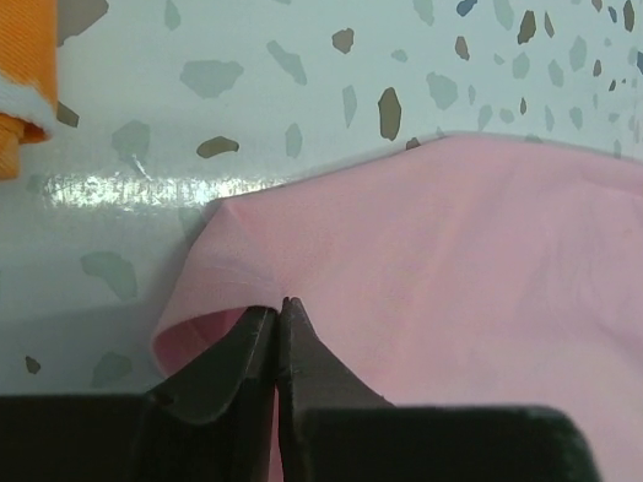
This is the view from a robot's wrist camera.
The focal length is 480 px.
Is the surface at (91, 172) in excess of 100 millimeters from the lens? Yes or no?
yes
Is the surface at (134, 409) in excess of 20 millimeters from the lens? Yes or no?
yes
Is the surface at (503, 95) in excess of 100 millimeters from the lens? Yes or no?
yes
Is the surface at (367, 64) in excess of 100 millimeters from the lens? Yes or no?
yes
